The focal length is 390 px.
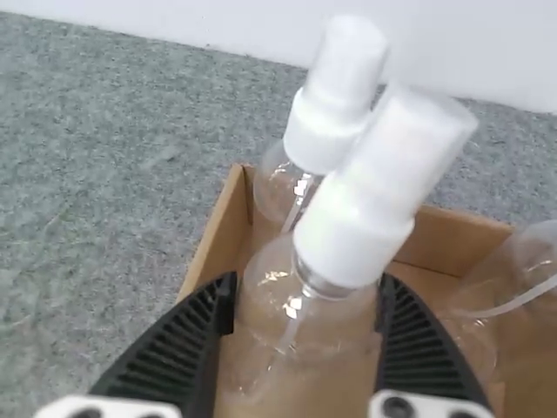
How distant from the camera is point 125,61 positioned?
0.276 meters

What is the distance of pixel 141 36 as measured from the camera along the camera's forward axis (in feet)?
0.994

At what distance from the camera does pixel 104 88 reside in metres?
0.263

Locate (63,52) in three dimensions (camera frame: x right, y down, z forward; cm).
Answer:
(-15.7, -11.1, 27.7)

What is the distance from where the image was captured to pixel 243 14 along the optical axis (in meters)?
0.278

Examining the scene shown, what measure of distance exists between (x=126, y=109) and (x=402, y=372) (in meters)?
0.234

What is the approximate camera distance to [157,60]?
278 millimetres

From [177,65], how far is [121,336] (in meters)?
0.186

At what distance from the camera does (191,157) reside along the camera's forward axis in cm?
23.9

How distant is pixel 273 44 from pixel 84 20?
14.8 centimetres

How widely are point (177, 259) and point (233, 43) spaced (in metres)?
0.176

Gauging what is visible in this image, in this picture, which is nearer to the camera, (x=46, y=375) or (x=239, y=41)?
(x=46, y=375)

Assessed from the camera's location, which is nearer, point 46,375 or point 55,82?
point 46,375

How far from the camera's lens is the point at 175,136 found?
246mm

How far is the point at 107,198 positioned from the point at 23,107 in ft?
0.311

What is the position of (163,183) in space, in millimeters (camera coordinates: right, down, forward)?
(-71, -15, 226)

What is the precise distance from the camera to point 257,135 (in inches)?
9.94

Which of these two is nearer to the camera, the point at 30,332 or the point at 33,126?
the point at 30,332

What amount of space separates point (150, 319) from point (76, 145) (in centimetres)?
11.9

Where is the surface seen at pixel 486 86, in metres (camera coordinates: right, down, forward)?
(0.146, -0.089, 0.286)

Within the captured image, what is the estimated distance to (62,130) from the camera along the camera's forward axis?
9.49 inches
